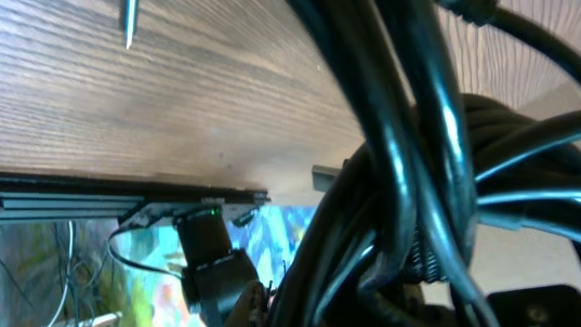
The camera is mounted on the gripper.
Operator: camera to the spot at column 222, row 292 distance pls
Give it in centimetres.
Robot: 39.1
Operator: For the log: distance between the spot at column 444, row 324 and the spot at column 264, row 149, in centimetres?
Robot: 31.7
Operator: checking depth order, the spot at column 299, row 141 or the spot at column 444, row 324 nearer the camera?
Robot: spot at column 444, row 324
Operator: Camera distance of the spot at column 264, row 149, in centimetres?
Robot: 44.0
Operator: Report the depth value at the spot at column 484, row 79. Give it in centimetres.
Robot: 52.0
Operator: Is the camera more than 100 cm away from the spot at column 27, row 261?
Robot: Yes
Operator: Can you tell how far the spot at column 292, row 29 is from the camera, in centimetres?
Robot: 26.5
Operator: So how far is the spot at column 292, row 29 from the spot at column 299, row 141, in centimetres?
Robot: 20.7
